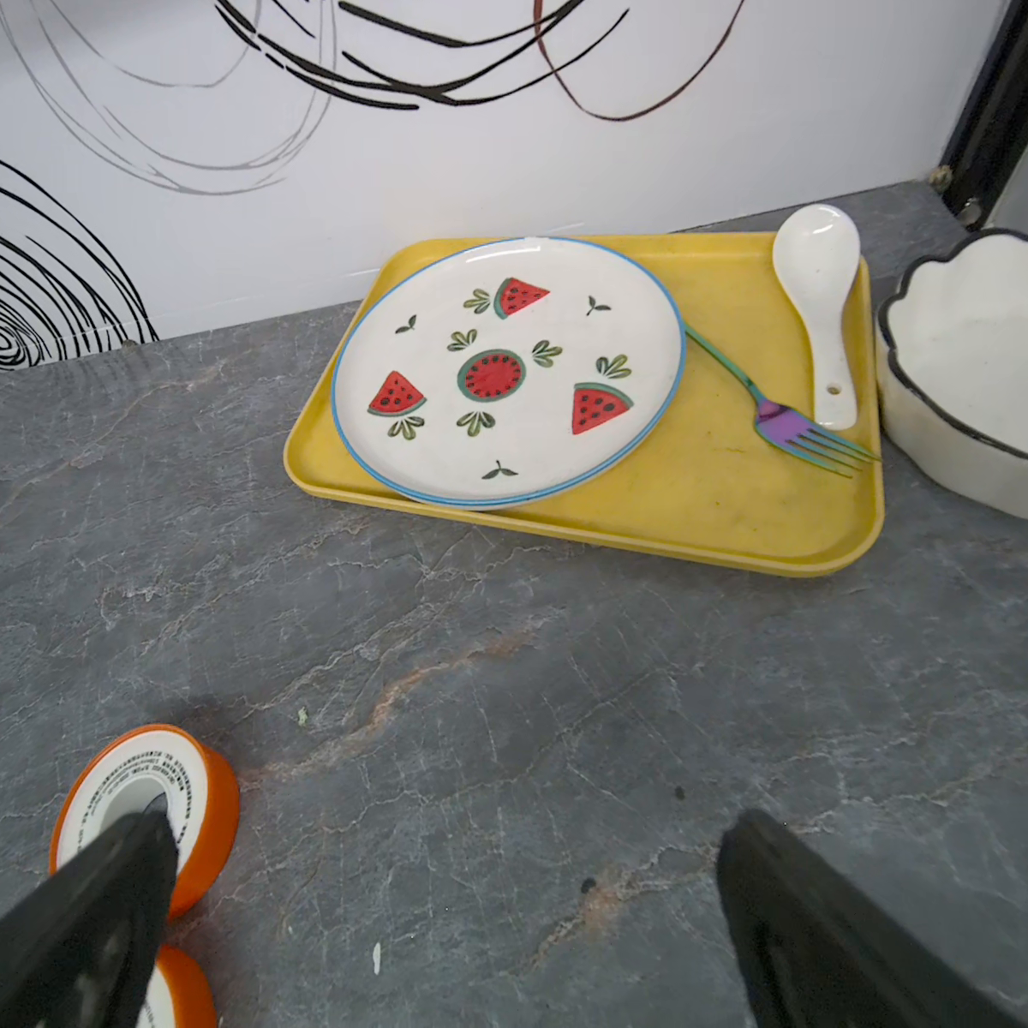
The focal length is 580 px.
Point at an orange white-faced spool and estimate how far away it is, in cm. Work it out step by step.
Location: (156, 768)
Opposite edges: (75, 785), (232, 844)
Apparent size = sqrt((232 - 75)^2 + (844 - 785)^2) = 168 px
True size ≈ 7.4 cm
Distance = focal length * true size / apparent size = 580 * 7.4 / 168 = 25.5 cm
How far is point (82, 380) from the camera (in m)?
0.469
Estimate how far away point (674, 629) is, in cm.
25.3
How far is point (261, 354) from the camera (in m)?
0.432
